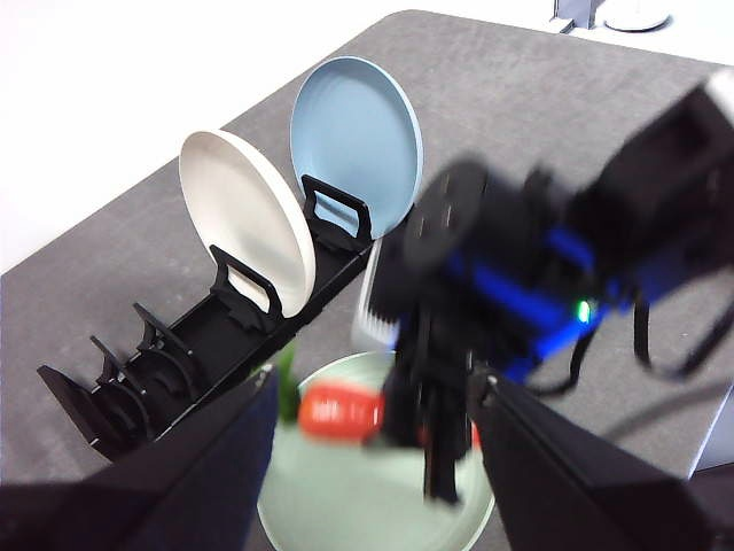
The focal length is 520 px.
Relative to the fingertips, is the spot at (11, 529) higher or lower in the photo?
lower

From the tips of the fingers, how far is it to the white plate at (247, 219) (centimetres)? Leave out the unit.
45.0

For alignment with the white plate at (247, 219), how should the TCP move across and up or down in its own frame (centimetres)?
13.6 to the left and 6.6 down

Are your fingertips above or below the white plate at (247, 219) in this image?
below

